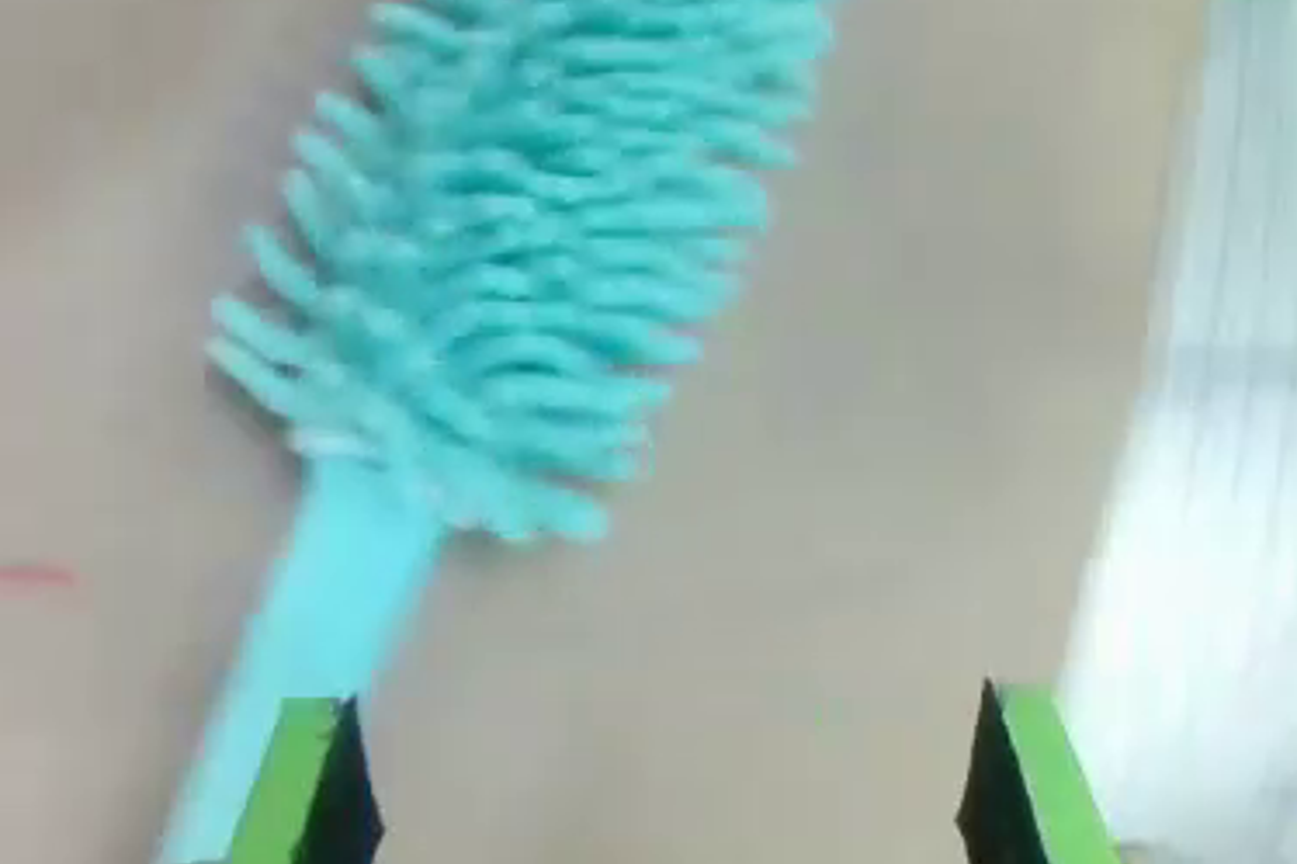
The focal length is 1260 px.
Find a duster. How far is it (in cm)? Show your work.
Position in the image: (563, 112)
Edges: (292, 148), (684, 363)
Span in the image = √((684 - 292)² + (363 - 148)²) = 447 px
True span ≈ 12.0 cm
Depth = focal length · true span / span in the image = 1260 · 12.0 / 447 = 33.8 cm
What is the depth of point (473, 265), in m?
0.32
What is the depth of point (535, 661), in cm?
32.0
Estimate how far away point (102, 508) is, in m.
0.29
